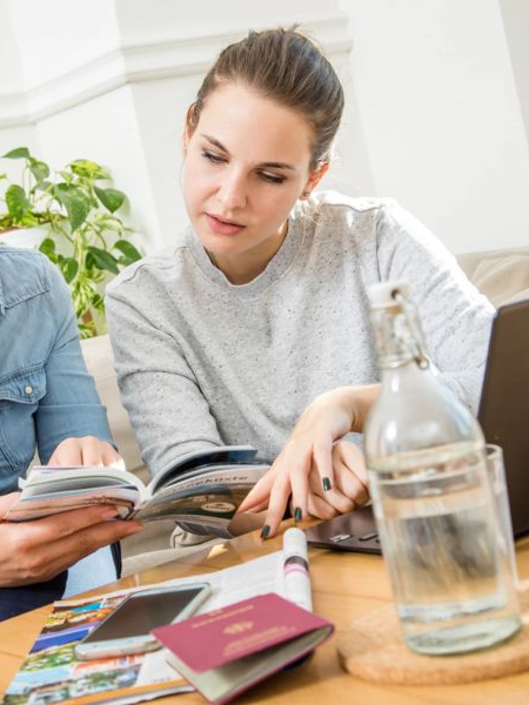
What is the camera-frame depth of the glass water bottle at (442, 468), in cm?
66.9
